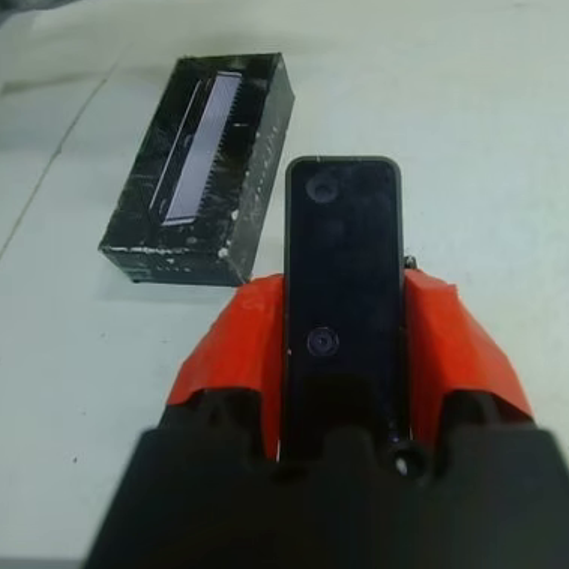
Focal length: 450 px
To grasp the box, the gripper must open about 5.6 centimetres.
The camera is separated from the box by 16.8 centimetres.
